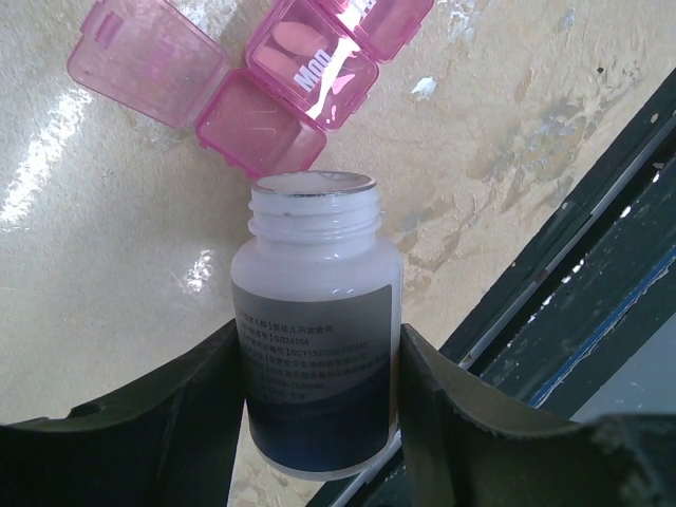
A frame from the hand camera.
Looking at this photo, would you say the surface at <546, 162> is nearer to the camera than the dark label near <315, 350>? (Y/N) N
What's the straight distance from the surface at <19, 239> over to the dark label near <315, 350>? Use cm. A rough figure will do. The distance from the surface at <19, 239> to the dark label near <315, 350> is 12 centimetres.
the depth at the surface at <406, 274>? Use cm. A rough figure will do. The distance between the lens and the surface at <406, 274> is 21 centimetres.
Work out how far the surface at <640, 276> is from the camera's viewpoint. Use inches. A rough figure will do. The surface at <640, 276> has a depth from the camera of 10 inches.
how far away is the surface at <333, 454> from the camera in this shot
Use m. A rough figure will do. Seen from the camera, the surface at <333, 454> lies at a depth of 0.12 metres.
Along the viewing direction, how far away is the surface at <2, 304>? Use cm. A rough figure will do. The estimated depth of the surface at <2, 304> from the camera is 16 centimetres.
